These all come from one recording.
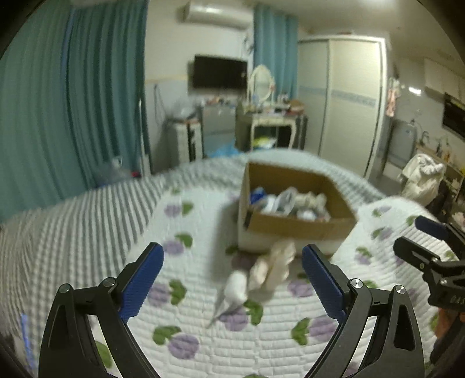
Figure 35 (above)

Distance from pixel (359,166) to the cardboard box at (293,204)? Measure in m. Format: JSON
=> {"value_m": 2.24}
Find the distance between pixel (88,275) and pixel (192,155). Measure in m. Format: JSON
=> {"value_m": 1.64}
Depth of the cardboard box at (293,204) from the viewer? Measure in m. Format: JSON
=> {"value_m": 0.34}
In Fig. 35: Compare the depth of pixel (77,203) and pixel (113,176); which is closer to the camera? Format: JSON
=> {"value": "pixel (77,203)"}
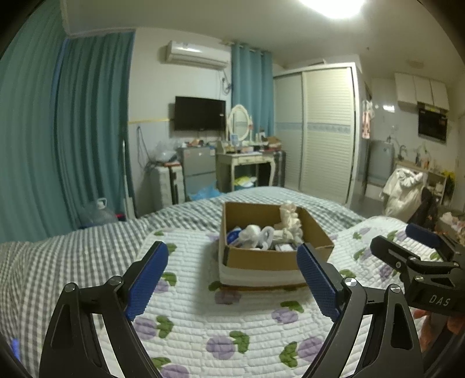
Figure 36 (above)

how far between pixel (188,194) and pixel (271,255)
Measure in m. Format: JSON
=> {"value_m": 1.66}
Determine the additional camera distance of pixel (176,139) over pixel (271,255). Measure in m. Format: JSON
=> {"value_m": 1.74}
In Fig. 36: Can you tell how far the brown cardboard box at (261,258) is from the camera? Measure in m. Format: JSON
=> {"value_m": 0.27}
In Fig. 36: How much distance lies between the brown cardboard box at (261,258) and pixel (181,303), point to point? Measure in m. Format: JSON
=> {"value_m": 0.16}
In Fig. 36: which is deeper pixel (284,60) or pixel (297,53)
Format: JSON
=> {"value": "pixel (284,60)"}
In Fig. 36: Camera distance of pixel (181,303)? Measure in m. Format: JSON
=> {"value_m": 0.27}
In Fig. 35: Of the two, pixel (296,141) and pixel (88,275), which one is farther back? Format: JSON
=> {"value": "pixel (296,141)"}
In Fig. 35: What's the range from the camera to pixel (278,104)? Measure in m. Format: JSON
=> {"value_m": 2.18}
